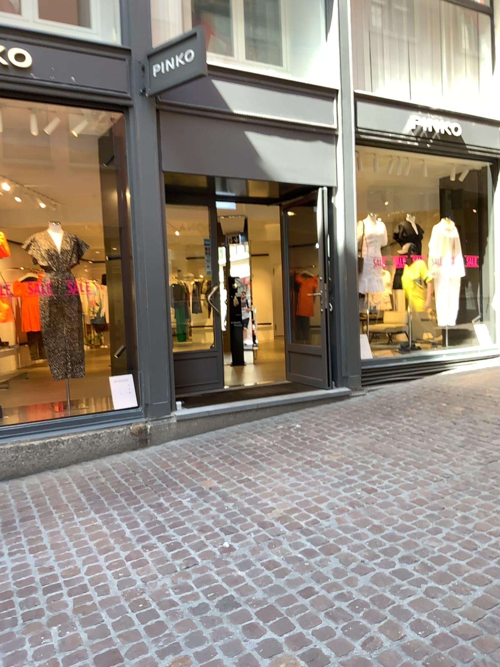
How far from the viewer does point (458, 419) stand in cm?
475

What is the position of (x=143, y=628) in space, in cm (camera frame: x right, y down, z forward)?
(-45, 123, 232)

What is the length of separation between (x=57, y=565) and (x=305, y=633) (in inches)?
57.2

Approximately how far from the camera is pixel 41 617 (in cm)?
249

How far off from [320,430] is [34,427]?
8.22ft

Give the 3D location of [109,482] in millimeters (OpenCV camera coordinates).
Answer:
(-1046, 1110, 4121)

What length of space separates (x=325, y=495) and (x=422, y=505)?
595 millimetres

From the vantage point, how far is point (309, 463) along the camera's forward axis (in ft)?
13.5

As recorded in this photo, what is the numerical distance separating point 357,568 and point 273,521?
708 mm

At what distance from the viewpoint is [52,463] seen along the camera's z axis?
15.0 ft

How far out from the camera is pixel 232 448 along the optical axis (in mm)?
4711

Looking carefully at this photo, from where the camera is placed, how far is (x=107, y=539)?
3186 mm

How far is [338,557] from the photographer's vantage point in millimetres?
2717

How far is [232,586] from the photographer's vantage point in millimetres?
2561

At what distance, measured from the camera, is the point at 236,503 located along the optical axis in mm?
3527

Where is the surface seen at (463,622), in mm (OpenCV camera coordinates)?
(817, 1119, 2146)
